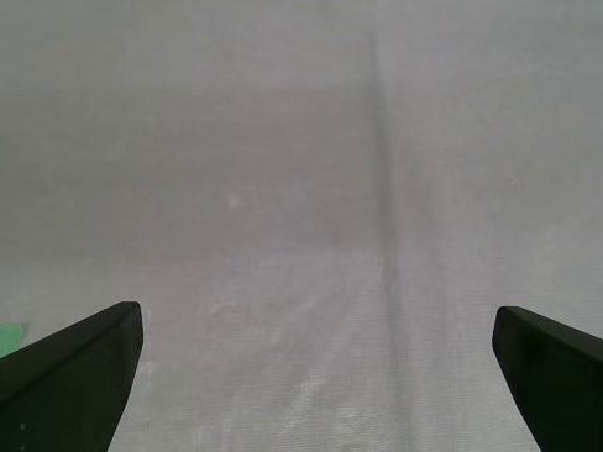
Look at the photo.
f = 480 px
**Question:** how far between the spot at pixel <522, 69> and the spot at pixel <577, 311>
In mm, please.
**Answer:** 136 millimetres or so.

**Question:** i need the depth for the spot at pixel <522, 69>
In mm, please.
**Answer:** Close to 276 millimetres.

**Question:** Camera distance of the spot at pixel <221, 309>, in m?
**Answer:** About 0.225 metres.

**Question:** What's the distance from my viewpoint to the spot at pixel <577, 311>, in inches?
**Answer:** It's roughly 9.7 inches from the lens.

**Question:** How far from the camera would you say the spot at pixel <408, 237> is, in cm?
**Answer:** I'd say 24.4 centimetres.

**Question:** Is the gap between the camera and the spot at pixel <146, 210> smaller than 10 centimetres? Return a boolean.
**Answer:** False

